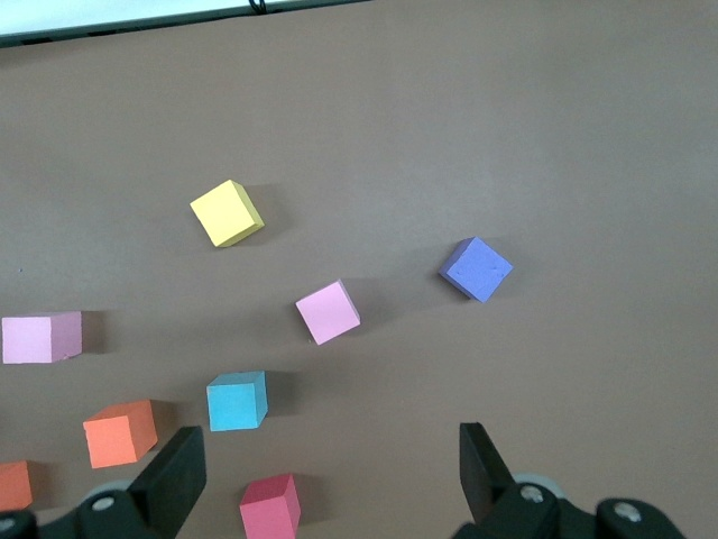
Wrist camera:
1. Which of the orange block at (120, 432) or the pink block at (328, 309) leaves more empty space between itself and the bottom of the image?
the pink block
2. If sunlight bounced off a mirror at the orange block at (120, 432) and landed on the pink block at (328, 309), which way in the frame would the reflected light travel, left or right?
right
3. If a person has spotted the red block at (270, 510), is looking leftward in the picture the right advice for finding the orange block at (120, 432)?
yes
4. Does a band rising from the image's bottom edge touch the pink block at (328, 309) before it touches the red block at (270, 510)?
no
